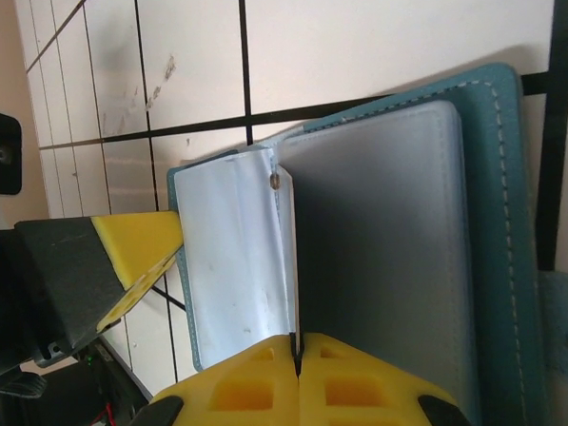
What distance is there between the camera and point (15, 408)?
0.32m

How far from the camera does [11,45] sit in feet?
1.72

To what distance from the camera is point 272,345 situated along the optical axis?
0.08 meters

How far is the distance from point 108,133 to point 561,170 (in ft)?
0.92

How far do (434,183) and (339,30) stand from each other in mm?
54

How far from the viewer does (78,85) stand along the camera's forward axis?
1.056ft

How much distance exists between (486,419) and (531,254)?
0.137 feet

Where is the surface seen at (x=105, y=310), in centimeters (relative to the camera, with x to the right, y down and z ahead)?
(-7.7, 4.2, 16.2)

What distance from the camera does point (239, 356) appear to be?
78mm

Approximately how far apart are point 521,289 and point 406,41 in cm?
6.2

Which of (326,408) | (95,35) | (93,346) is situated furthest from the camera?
(93,346)

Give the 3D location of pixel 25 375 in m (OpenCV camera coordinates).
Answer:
(-0.121, 0.076, 0.176)

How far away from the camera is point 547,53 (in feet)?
0.23

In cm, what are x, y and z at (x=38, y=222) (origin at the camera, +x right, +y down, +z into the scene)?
(-10.4, 0.4, 15.9)

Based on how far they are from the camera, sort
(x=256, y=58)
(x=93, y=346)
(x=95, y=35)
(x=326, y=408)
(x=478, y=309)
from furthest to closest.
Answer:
(x=93, y=346) > (x=95, y=35) > (x=256, y=58) > (x=478, y=309) > (x=326, y=408)

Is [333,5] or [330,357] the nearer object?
[330,357]

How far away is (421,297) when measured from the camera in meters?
0.09

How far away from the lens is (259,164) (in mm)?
127

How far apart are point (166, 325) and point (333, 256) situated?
0.602 ft

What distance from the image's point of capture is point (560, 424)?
0.252 ft

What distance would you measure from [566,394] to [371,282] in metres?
0.04

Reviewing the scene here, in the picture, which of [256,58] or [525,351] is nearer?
[525,351]

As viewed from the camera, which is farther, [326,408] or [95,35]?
[95,35]
